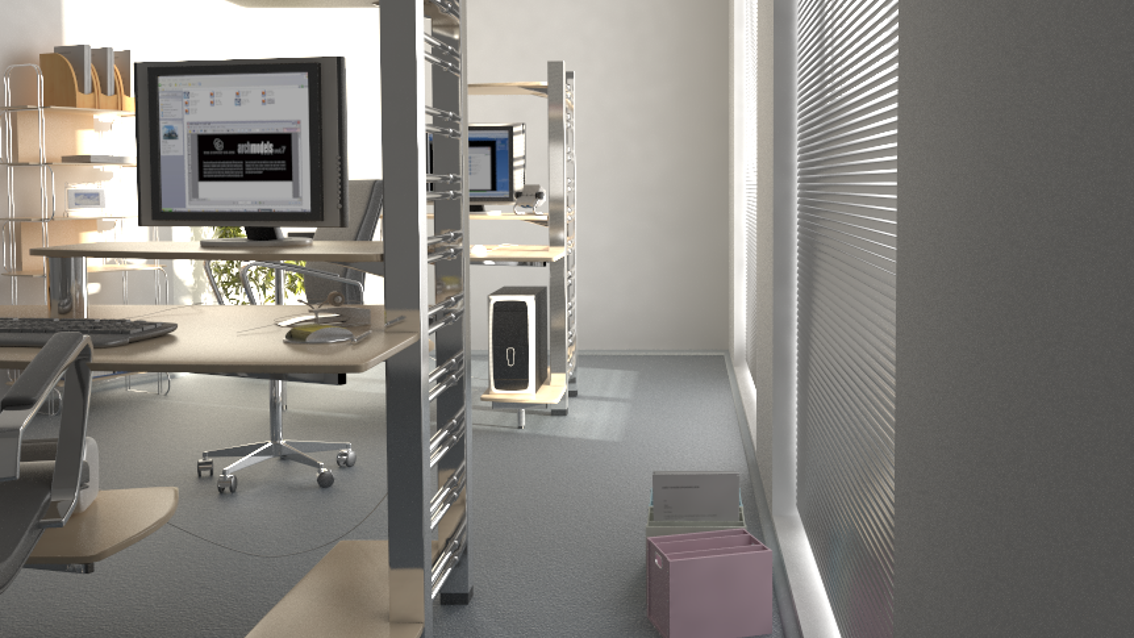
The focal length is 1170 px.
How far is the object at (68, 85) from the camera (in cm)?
541.0
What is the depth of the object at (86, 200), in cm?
548.1
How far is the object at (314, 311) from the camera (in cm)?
249.9
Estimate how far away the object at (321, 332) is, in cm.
222.8
